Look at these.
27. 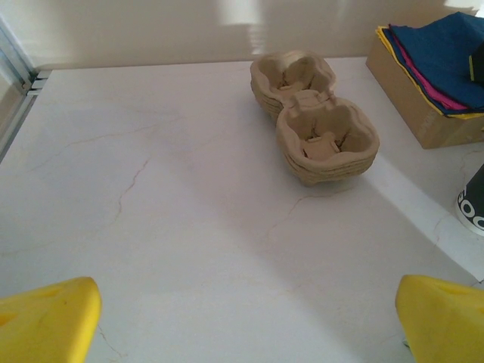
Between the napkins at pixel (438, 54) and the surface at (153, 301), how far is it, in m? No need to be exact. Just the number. 0.49
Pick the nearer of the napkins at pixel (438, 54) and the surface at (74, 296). surface at (74, 296)
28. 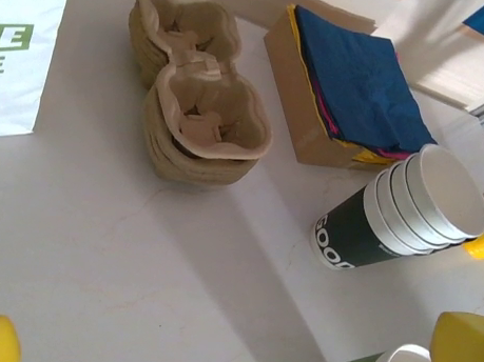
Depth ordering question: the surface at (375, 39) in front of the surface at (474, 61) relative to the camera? Yes.
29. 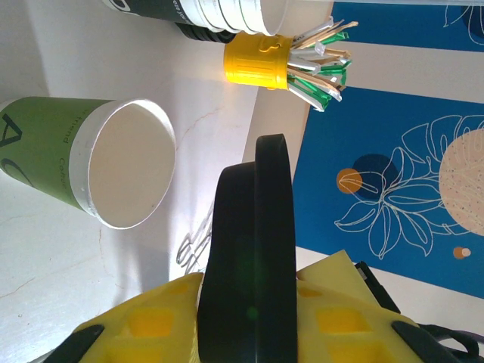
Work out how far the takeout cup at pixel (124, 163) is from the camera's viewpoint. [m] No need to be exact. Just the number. 0.20
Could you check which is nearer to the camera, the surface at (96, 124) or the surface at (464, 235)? surface at (96, 124)
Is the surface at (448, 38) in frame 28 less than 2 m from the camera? Yes.
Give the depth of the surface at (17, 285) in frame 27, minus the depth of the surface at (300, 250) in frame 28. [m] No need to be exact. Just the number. -0.15
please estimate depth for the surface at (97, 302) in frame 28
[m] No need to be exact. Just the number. 0.32
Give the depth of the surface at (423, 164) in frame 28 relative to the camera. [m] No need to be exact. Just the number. 0.36
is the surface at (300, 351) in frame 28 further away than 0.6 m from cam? No.
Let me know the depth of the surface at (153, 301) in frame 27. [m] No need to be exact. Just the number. 0.30
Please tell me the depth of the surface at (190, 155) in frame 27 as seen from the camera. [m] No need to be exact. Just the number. 0.41
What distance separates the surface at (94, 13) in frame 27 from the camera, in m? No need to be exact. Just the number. 0.48
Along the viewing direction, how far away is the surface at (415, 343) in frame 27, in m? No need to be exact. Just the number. 0.08
